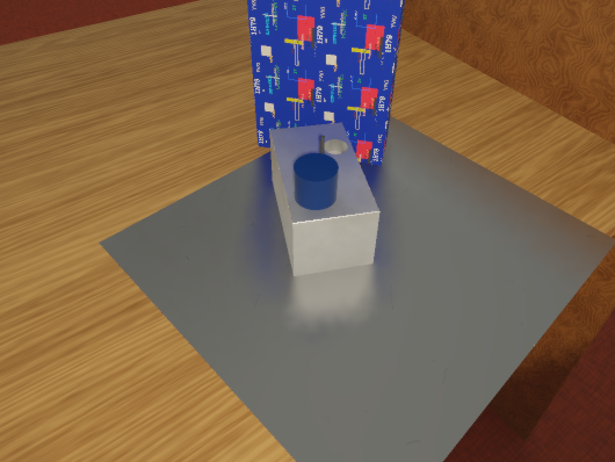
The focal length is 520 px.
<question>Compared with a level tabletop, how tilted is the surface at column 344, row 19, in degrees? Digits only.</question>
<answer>90</answer>
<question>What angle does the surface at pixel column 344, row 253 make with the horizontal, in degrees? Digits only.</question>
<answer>90</answer>
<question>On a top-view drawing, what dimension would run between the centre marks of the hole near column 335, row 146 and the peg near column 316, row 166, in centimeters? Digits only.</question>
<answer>8</answer>
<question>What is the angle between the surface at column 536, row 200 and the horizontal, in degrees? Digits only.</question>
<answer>1</answer>
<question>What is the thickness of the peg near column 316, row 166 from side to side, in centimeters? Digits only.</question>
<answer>4</answer>
